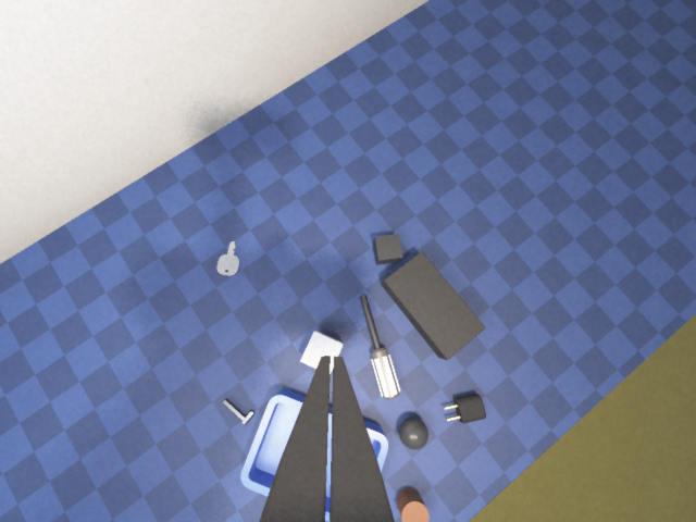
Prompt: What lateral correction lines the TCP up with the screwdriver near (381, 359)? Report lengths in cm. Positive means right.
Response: 4.9

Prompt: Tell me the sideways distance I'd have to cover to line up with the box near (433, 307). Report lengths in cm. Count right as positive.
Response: 11.1

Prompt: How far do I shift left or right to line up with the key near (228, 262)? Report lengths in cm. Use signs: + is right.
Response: -14.3

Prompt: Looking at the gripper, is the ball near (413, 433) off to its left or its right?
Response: right

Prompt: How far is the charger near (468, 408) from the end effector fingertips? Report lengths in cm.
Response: 32.1

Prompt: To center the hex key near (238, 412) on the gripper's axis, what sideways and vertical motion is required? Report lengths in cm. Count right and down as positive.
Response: (-12.0, 25.3)

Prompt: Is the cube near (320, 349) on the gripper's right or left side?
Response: left

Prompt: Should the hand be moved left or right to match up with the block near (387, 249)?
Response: right

